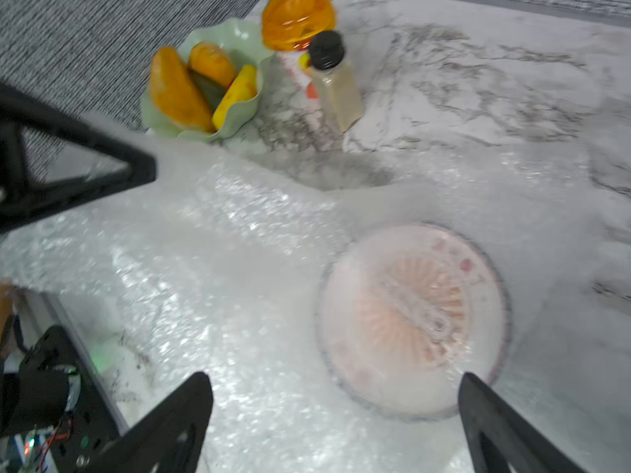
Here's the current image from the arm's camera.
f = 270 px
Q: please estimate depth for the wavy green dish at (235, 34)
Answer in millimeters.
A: 466 millimeters.
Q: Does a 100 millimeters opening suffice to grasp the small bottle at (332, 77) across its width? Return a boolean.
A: True
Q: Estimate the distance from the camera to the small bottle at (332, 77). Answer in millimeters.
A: 322 millimeters.
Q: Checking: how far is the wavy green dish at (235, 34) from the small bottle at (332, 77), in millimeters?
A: 266 millimeters.
